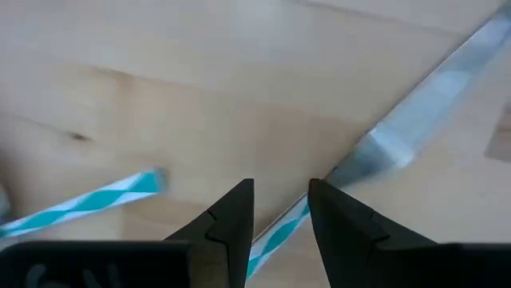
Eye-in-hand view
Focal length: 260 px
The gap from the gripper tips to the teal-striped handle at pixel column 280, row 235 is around 1.1 inches.
